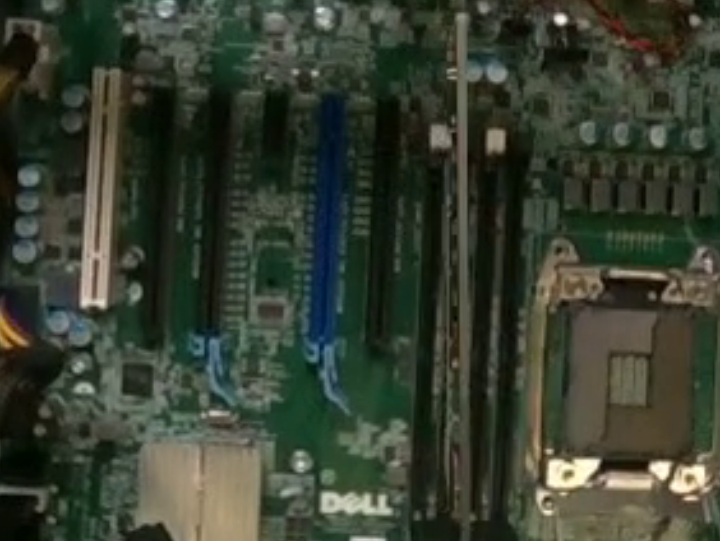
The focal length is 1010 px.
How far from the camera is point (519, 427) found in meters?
0.382

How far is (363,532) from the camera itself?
38.4 centimetres

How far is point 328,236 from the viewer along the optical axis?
36.8 centimetres

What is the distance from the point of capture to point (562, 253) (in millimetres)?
378

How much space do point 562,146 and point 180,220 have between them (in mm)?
146

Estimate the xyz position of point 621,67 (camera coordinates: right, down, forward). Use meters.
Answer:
(0.100, -0.077, 0.375)

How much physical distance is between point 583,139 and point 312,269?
0.111m

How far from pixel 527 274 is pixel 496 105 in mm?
65

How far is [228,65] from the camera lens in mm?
373

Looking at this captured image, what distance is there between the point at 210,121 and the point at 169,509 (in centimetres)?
14.1

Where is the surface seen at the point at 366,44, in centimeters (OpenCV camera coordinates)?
(0.2, -8.5, 37.4)

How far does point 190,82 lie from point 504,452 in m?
0.181

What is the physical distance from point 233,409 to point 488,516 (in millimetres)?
103

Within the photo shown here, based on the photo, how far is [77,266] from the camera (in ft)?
1.227

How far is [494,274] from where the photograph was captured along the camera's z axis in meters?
0.378

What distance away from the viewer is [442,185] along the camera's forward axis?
375 mm

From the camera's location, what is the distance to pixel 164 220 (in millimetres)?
368

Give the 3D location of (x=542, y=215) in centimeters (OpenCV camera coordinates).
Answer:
(6.9, -2.1, 37.8)
